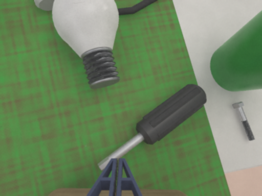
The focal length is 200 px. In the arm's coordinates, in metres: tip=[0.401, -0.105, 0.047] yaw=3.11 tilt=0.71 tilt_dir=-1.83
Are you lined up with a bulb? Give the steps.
Bulb: at (90, 36)
Spot straight below the gripper: (113, 154)
Offset right in the image ≈ -0.021 m
Offset up in the image ≈ 0.087 m
Image right, in the arm's axes = (cos(yaw), sin(yaw)) = (cos(3.11), sin(3.11)) = (-1.000, 0.032)
Image up, in the arm's axes = (-sin(yaw), cos(yaw)) = (-0.032, -1.000)
Move = offset right · image right + offset up · image up = -0.021 · (-1.000, 0.032) + 0.087 · (-0.032, -1.000) = (0.018, -0.088) m
Goal = tip + move = (0.401, -0.105) + (0.018, -0.088) = (0.419, -0.193) m
Distance to move = √(0.018² + (-0.088)²) = 0.090 m
Lined up (within 0.02 m)? 0.090 ≥ 0.02, so no
